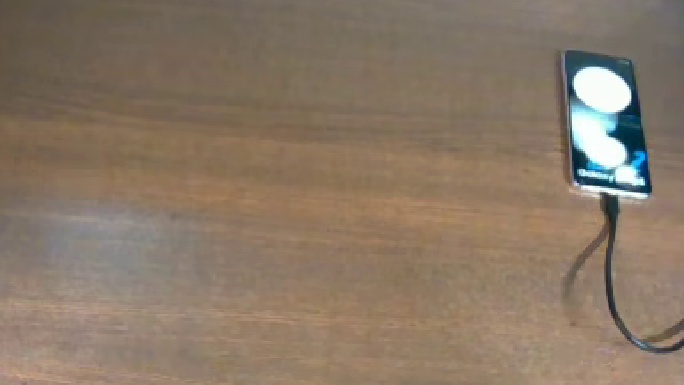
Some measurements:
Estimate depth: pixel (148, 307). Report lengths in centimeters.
42.2 centimeters
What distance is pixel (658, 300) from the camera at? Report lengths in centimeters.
46.2 centimeters
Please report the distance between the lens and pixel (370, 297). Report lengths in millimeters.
443 millimeters
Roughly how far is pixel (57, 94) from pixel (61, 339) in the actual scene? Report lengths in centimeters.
23.3 centimeters
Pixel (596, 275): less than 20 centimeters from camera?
No
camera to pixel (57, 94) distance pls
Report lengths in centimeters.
52.1 centimeters
